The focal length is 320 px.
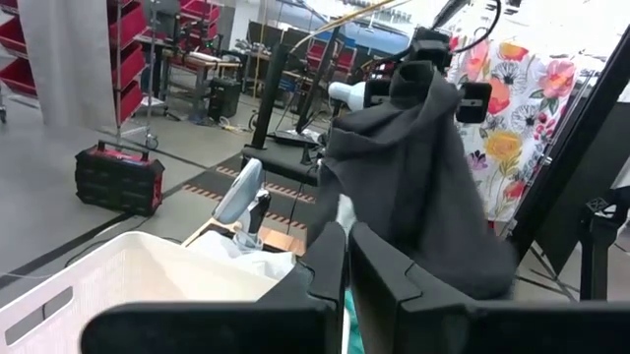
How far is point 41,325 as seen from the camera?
37.4cm

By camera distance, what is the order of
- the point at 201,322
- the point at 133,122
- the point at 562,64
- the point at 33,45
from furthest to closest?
1. the point at 133,122
2. the point at 33,45
3. the point at 562,64
4. the point at 201,322

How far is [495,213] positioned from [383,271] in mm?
2889

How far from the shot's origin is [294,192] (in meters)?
3.421

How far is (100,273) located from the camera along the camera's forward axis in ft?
1.480

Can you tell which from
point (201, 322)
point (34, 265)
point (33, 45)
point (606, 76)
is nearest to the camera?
point (201, 322)

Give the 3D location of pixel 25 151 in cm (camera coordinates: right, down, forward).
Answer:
(-247.2, -23.9, 266.5)

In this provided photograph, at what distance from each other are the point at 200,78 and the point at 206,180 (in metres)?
2.501

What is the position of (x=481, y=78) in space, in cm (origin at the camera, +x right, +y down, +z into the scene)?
(121.0, -75.4, 233.7)

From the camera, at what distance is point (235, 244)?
27.16 inches

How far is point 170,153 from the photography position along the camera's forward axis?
3433mm

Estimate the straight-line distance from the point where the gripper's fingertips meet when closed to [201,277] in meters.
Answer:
0.450

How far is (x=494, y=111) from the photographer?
7.820 ft

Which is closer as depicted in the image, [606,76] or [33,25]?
[606,76]

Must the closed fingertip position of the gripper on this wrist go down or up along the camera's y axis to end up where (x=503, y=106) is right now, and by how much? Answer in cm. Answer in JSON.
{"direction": "up", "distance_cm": 56.8}

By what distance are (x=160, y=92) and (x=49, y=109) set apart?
178.3cm

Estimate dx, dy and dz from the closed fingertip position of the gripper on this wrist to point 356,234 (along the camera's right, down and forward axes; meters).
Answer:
(0.001, -0.003, -0.016)

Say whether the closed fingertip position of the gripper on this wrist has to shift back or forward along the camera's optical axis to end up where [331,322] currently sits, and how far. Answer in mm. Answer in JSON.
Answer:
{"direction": "back", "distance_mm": 75}

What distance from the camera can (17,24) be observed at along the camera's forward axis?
2671mm

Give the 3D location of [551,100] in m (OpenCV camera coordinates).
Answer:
(1.690, -0.574, 2.280)

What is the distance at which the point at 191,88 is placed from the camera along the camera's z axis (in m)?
5.010

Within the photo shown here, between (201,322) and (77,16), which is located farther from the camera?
(77,16)

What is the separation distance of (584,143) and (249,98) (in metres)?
5.568

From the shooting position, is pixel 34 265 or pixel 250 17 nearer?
pixel 34 265

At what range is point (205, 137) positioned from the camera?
163.96 inches

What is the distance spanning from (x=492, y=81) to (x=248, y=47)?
410.4 cm

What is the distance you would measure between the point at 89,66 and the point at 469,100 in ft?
10.438
